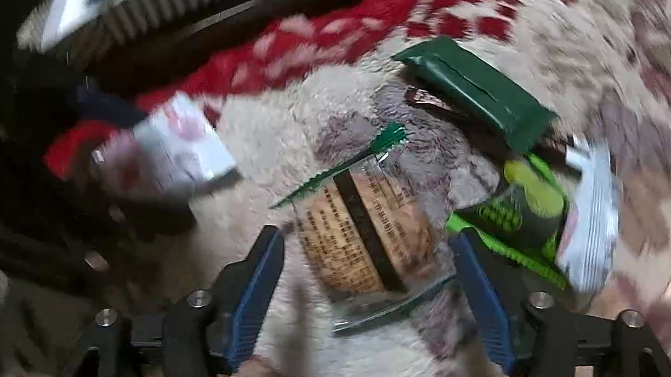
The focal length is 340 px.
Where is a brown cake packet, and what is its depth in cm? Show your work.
Position in the image: (366, 234)
Opposite edges: (306, 257), (421, 207)
Apparent size = sqrt((421 - 306)**2 + (257 - 207)**2) = 125 px
True size ~ 5.0 cm
Depth = focal length * true size / apparent size = 340 * 5.0 / 125 = 13.6 cm
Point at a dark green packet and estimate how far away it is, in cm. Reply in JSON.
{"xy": [476, 91], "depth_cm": 17.2}
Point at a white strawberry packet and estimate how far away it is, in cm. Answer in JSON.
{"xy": [180, 146], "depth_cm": 16.0}
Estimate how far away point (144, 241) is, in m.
0.143
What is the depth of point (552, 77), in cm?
21.2
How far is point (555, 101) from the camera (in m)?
0.202
